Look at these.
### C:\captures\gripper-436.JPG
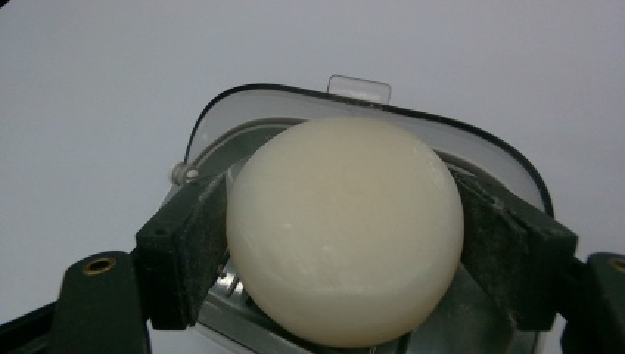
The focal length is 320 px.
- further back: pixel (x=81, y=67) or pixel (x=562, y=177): pixel (x=81, y=67)
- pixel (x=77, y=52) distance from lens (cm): 29.4
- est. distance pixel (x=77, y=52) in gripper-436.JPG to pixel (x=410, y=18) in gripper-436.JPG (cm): 29.4
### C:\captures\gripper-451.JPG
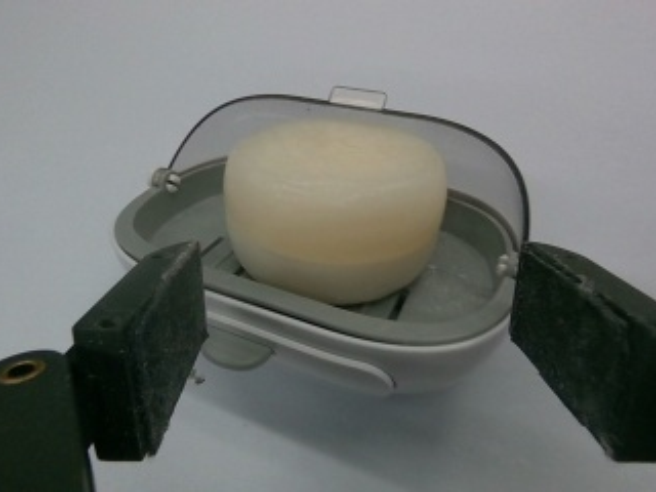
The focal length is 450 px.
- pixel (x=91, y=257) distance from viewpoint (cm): 21.5
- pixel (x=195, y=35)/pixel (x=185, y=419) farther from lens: pixel (x=195, y=35)
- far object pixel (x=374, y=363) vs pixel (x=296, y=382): pixel (x=296, y=382)
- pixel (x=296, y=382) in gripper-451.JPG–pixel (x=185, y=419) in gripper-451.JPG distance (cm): 4.3
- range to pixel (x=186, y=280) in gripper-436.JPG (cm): 6.7
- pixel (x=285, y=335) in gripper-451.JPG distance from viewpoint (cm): 12.9
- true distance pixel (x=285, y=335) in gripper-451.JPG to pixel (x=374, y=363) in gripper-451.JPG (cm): 2.7
